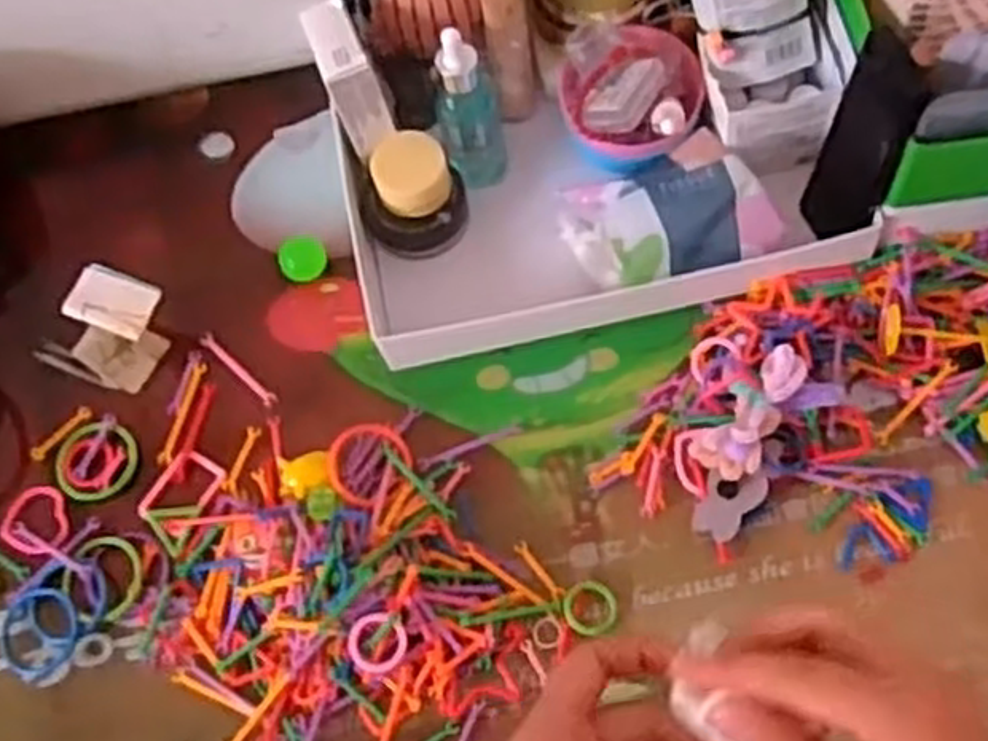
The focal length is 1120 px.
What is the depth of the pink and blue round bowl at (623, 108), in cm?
68.6
